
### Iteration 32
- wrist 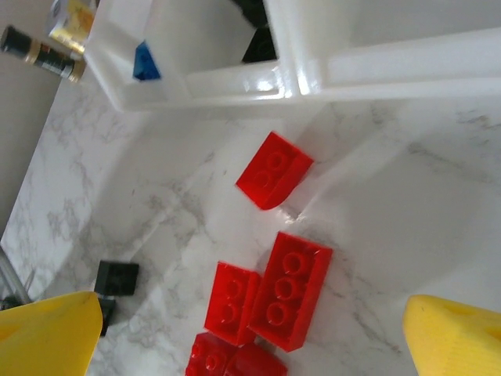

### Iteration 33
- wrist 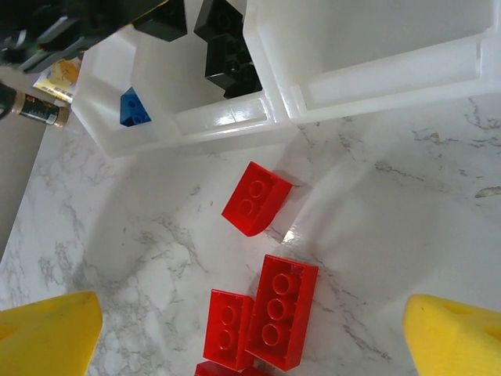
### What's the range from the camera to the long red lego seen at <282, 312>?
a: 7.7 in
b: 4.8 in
a

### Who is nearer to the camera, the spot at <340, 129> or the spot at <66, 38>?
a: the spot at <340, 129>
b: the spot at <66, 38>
b

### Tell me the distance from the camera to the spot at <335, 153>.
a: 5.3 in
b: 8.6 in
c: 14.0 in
b

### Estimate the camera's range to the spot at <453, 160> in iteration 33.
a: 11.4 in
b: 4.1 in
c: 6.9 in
c

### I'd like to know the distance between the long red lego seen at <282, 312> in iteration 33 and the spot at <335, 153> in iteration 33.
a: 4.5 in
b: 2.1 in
a

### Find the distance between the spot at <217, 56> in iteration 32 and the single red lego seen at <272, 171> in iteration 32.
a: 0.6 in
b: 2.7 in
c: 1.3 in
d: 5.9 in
d

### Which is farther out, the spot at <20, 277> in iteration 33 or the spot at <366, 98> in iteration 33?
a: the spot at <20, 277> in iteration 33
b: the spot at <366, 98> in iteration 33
a

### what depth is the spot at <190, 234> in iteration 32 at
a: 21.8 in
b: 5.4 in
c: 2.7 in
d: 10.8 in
d

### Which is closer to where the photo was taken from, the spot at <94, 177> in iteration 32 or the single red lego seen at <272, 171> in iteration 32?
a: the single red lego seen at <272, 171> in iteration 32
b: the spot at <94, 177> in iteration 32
a

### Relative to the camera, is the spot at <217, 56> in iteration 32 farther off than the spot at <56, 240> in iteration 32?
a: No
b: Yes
a

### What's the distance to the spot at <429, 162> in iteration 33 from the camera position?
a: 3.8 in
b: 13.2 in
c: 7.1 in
c

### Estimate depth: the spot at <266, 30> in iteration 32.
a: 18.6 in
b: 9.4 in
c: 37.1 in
b

